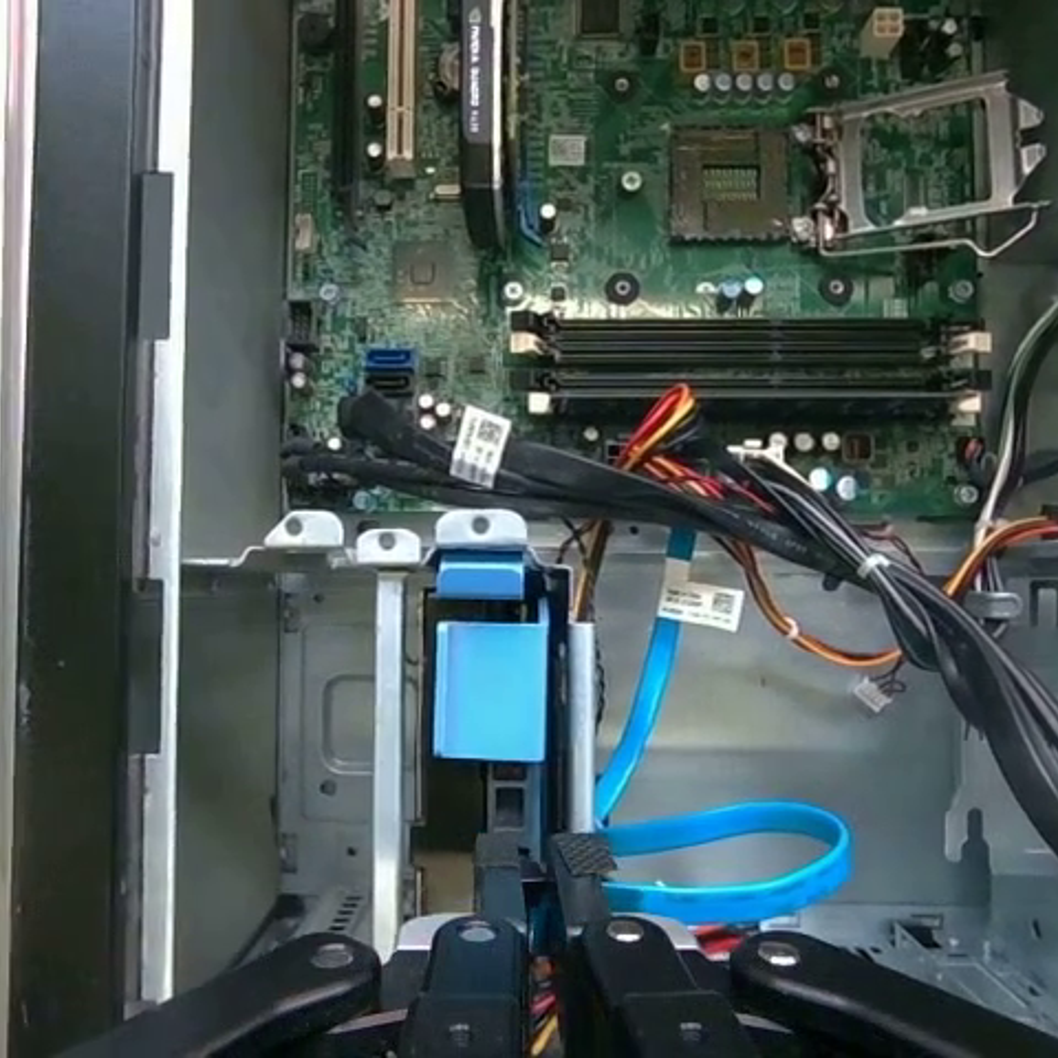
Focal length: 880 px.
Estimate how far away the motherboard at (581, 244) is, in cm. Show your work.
Physical span ≈ 24.3 cm
Edges: (290, 233), (977, 260)
Span in pixels = √((977 - 290)² + (260 - 233)²) = 688 px
Distance from the camera = focal length · physical span / span in pixels = 880 · 24.3 / 688 = 31.1 cm
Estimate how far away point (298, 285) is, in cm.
31.5
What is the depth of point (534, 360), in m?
0.305
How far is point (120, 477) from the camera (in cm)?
15.5
